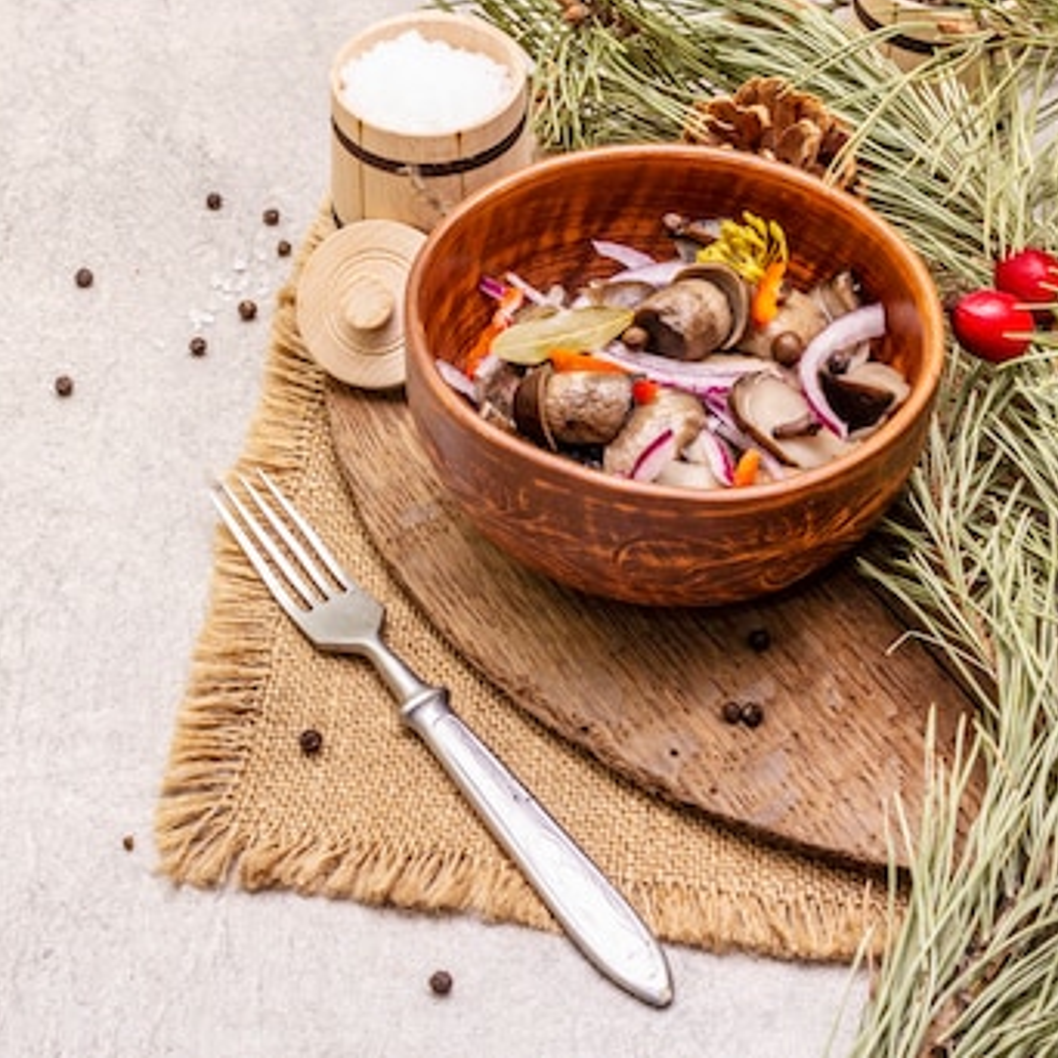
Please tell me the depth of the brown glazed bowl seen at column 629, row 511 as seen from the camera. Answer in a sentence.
Along the camera's viewing axis, the brown glazed bowl seen at column 629, row 511 is 62.1 centimeters out.

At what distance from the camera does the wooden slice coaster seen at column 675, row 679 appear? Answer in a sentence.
The camera is separated from the wooden slice coaster seen at column 675, row 679 by 66.6 centimeters.

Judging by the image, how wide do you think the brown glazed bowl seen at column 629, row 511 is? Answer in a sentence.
The brown glazed bowl seen at column 629, row 511 has a width of 12.2 centimeters.

